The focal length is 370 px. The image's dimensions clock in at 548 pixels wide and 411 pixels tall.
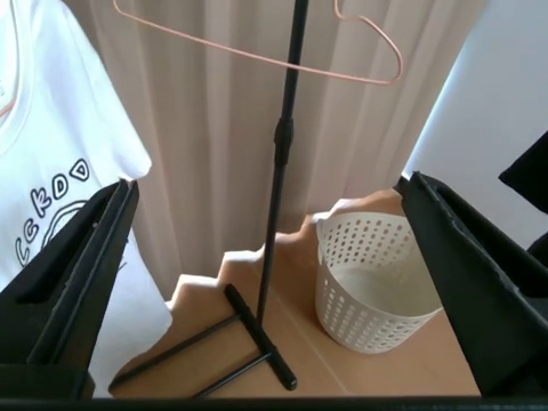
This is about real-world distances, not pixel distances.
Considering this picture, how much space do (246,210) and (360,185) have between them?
1.904 ft

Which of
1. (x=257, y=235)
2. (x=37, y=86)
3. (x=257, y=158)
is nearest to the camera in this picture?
(x=37, y=86)

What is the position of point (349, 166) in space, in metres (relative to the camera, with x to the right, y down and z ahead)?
(0.295, -0.151, 1.461)

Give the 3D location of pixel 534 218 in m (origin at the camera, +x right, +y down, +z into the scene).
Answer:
(0.885, 0.045, 1.322)

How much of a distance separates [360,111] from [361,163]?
0.29 m

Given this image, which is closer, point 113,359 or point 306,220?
point 113,359

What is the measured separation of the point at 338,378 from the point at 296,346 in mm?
161

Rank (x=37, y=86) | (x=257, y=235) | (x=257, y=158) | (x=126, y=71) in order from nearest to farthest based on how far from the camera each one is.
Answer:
(x=37, y=86)
(x=126, y=71)
(x=257, y=158)
(x=257, y=235)

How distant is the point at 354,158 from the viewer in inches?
56.81

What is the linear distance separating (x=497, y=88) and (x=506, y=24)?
0.20 metres

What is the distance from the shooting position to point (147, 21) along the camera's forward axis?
682 mm

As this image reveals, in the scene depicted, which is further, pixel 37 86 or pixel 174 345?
pixel 174 345

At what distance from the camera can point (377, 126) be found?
4.525ft

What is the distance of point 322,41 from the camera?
0.98 meters

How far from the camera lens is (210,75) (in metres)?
0.82

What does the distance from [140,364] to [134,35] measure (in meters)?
0.95

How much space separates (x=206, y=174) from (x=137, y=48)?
1.249ft

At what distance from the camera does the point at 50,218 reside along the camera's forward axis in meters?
0.50

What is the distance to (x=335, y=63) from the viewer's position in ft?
3.44

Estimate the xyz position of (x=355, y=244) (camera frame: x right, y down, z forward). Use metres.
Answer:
(0.293, 0.141, 1.352)

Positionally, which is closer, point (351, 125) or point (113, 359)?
point (113, 359)

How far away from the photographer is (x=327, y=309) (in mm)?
1185

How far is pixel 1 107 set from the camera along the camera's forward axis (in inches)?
15.23
